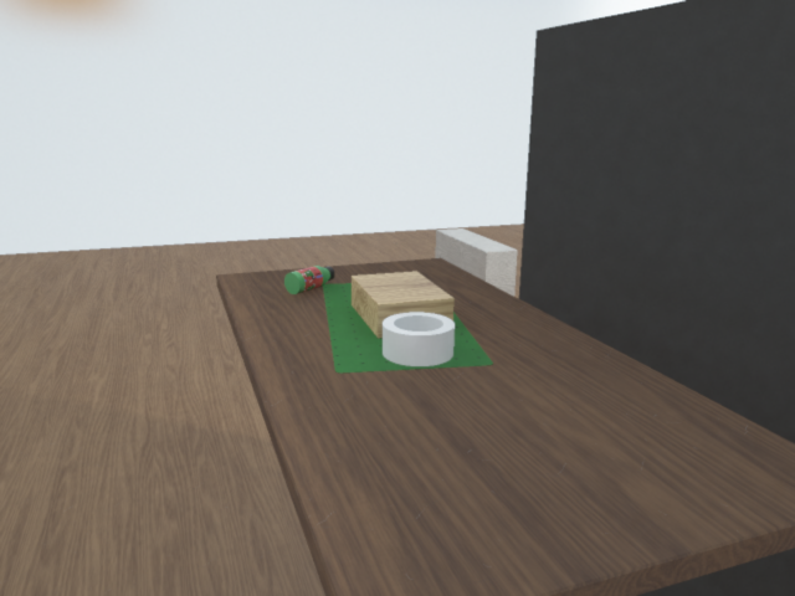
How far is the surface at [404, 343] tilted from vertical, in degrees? 0
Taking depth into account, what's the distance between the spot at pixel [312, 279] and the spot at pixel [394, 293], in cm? 26.8
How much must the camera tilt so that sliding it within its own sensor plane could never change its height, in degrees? 73
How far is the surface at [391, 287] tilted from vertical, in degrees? 90
